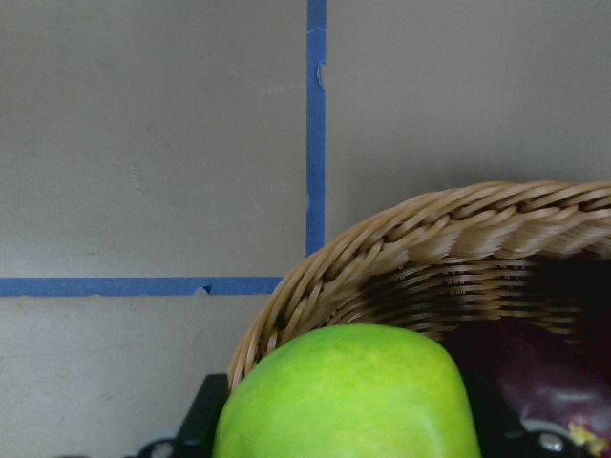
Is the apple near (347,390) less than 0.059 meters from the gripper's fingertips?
Yes
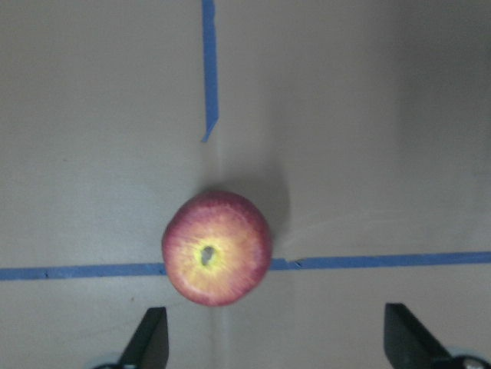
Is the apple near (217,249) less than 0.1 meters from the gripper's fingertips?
Yes
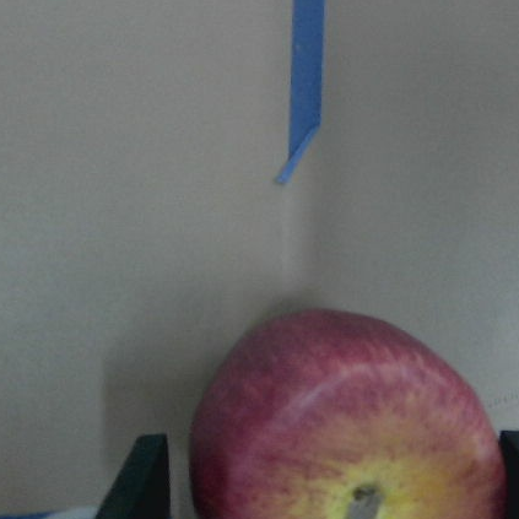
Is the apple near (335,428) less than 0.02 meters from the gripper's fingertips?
No
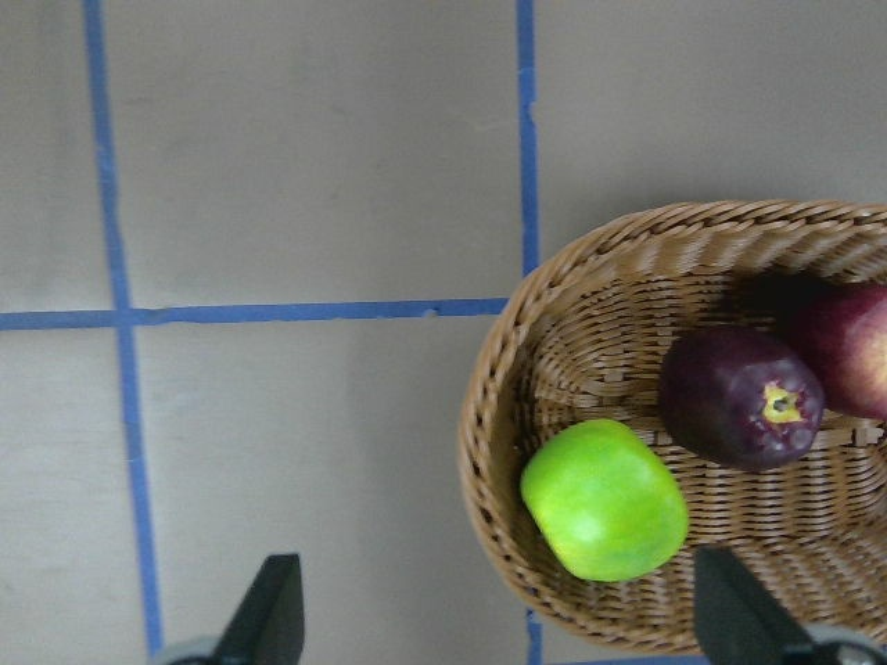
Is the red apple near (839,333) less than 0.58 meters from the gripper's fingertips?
Yes
